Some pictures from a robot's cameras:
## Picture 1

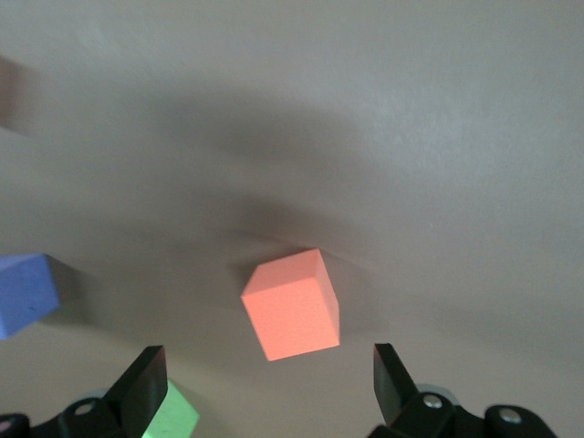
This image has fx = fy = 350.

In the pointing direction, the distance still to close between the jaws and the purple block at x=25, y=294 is 166 millimetres.
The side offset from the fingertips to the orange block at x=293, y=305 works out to 11 millimetres right.
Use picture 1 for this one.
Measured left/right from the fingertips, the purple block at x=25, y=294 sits 241 millimetres left.
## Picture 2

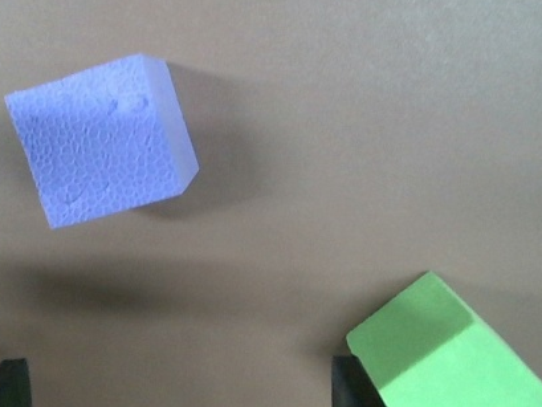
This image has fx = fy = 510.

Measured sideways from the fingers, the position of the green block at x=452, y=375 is 111 millimetres right.
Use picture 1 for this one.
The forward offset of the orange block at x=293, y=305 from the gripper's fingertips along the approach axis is 101 millimetres.
